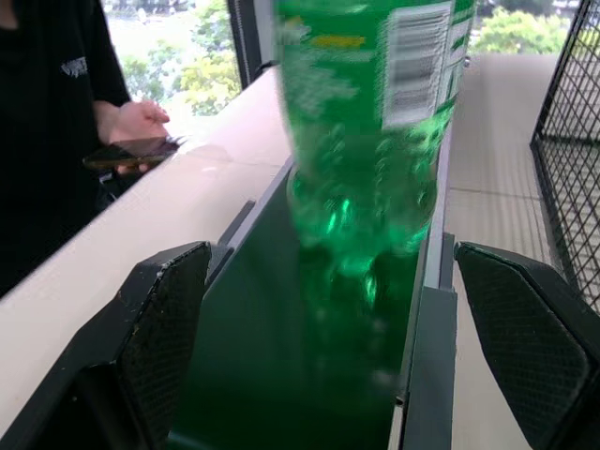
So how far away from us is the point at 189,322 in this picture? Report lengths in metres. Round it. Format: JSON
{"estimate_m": 0.08}
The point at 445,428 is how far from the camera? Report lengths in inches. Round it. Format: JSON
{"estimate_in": 4}
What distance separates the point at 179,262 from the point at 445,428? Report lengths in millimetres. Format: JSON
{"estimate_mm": 91}
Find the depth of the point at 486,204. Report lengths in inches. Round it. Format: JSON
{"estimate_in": 12}
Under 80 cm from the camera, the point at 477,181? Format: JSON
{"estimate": true}
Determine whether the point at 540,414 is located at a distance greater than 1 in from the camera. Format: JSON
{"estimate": true}
